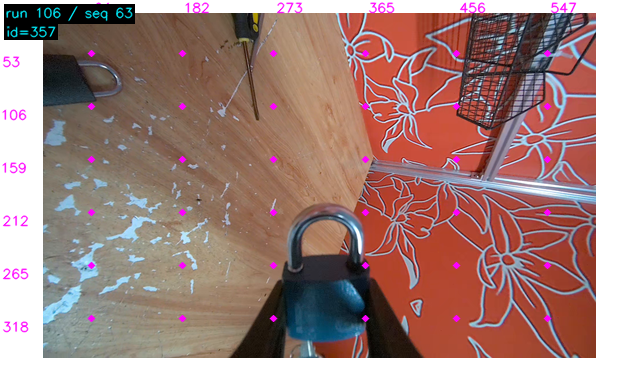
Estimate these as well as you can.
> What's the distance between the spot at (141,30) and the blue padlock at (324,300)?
27.4 cm
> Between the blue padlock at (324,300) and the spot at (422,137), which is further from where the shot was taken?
the spot at (422,137)
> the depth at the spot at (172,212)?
23.0 cm
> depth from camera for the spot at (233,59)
26.3 cm
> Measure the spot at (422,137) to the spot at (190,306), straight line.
71.5 cm
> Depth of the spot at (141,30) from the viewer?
18.6 cm
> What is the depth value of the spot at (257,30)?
27.1 cm
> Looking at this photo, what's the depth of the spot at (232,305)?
32.0 cm
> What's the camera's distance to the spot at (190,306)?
26.4 cm
